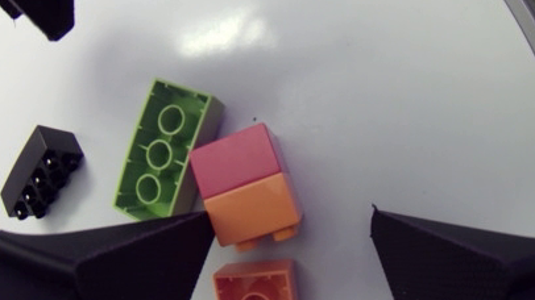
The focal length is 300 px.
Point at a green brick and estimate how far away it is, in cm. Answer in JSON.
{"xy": [164, 145], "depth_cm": 12.4}
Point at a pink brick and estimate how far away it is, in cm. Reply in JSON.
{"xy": [235, 161], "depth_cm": 10.7}
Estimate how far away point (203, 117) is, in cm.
11.8
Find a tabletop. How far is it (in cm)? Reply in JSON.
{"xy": [411, 82], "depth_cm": 13.4}
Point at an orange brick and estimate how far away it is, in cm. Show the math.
Pixel: (254, 209)
Edge pixels: (244, 186), (263, 236)
Size in the image = sqrt((263 - 244)**2 + (236 - 186)**2) = 53 px
Real size ~ 1.9 cm
Depth = focal length * real size / size in the image = 300 * 1.9 / 53 = 10.8 cm
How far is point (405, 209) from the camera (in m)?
0.13
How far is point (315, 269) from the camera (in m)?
0.13
